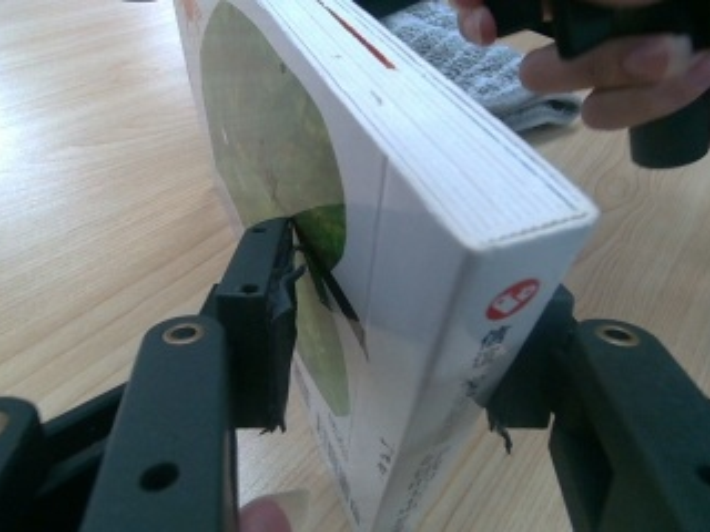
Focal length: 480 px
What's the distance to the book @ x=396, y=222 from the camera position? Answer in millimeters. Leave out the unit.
65
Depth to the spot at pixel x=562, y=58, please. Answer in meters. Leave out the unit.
0.158
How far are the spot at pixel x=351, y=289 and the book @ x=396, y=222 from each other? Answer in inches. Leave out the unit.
0.9
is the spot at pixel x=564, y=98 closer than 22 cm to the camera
Nope.
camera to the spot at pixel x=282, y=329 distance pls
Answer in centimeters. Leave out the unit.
8.4
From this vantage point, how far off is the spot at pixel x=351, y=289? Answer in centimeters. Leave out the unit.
8.6
